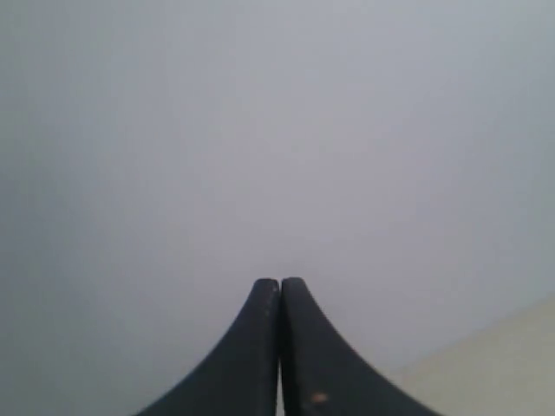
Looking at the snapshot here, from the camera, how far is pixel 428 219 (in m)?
0.608

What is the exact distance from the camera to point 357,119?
56.8 cm

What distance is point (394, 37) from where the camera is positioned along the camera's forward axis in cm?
54.2

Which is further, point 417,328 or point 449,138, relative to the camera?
point 417,328

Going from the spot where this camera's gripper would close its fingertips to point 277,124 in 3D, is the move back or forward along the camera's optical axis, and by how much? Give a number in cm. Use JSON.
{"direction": "forward", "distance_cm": 44.6}

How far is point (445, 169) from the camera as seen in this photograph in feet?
1.935

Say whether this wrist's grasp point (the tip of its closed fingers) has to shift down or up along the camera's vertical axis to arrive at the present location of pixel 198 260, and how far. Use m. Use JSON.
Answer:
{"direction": "down", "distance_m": 0.065}

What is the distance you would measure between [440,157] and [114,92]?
43.9cm

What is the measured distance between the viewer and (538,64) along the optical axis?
55.0cm

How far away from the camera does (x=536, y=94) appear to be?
0.560 m

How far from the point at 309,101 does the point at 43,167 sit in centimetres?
36.9

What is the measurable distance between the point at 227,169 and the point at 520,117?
0.395m

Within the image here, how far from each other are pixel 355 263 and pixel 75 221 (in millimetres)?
404

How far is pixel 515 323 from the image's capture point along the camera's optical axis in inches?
24.06

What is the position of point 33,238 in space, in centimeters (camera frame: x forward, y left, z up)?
(61.8, 34.7, -6.7)

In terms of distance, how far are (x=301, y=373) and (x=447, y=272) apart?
0.609 m

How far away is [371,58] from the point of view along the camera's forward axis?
1.798ft

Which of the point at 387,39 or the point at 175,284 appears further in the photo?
the point at 175,284

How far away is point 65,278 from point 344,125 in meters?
0.459

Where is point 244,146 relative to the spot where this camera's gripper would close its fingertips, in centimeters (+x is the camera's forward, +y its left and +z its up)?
(45.2, 4.5, 9.4)

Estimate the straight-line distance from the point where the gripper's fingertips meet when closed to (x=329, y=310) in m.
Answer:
0.547

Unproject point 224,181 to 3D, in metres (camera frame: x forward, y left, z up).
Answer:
(0.585, 0.071, 0.014)

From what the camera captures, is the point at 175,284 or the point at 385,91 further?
the point at 175,284

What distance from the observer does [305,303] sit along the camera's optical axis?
10.4cm

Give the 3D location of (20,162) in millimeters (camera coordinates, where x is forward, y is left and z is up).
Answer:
(583, 345, 40)
